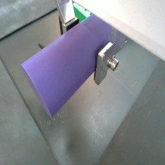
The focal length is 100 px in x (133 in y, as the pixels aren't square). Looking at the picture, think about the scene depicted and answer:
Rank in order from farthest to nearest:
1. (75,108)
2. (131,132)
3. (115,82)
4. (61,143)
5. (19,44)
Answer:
(19,44) > (115,82) > (75,108) > (61,143) > (131,132)

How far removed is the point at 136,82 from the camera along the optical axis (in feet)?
1.062

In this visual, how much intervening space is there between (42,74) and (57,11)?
0.511 metres

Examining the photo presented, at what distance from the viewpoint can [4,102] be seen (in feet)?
0.804

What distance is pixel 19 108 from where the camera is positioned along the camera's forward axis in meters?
0.259

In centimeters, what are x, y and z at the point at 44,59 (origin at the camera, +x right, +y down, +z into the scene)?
(-3.5, -1.7, 9.8)

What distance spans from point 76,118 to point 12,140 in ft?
0.474

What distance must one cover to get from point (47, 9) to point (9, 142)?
0.472m

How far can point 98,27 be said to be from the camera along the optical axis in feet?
0.411

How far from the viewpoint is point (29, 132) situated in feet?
0.754

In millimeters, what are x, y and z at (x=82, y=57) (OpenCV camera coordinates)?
(2, -20, 110)

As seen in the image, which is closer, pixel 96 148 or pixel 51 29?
pixel 96 148

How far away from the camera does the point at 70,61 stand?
0.340 feet

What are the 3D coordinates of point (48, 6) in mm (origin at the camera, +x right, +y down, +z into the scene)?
(-161, -286, 502)

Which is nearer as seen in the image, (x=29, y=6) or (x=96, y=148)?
(x=96, y=148)

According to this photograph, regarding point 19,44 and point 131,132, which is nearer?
point 131,132

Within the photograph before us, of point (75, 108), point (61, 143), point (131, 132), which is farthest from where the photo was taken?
point (75, 108)

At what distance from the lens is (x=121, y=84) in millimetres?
321

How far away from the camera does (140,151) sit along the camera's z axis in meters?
0.181

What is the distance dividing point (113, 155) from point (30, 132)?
0.187 m

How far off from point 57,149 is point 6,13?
46.3 cm

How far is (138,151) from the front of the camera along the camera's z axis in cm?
18.4

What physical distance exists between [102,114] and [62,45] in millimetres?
209
